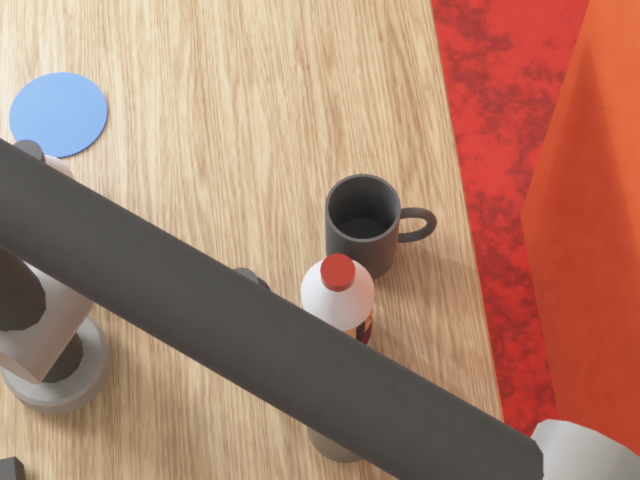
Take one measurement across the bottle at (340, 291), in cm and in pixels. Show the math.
Real size ≈ 6.6 cm
Edges: (307, 272), (372, 309)
Size in the image = √((372 - 307)² + (309 - 272)²) = 75 px
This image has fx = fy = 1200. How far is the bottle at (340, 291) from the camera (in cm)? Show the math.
Distance = focal length · real size / size in the image = 1200 · 6.6 / 75 = 105.6 cm
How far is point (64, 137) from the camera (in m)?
1.248
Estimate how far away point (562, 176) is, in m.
1.727
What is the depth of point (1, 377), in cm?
114.5
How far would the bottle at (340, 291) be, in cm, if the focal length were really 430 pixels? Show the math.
Distance = focal length · real size / size in the image = 430 · 6.6 / 75 = 37.8 cm
